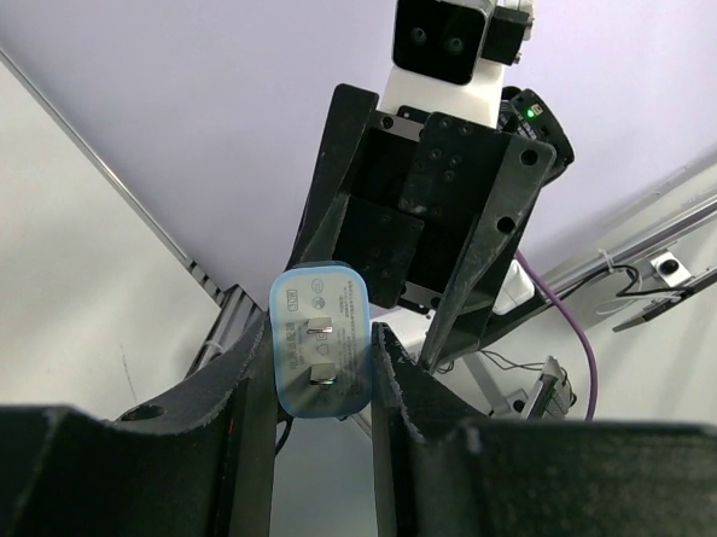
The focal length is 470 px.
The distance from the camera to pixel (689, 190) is 78.8 centimeters.
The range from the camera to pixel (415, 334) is 56.0 centimeters.
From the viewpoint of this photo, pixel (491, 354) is 89.6 centimeters away.
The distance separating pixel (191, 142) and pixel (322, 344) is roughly 67.6 centimeters.
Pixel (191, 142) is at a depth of 71.2 centimeters.
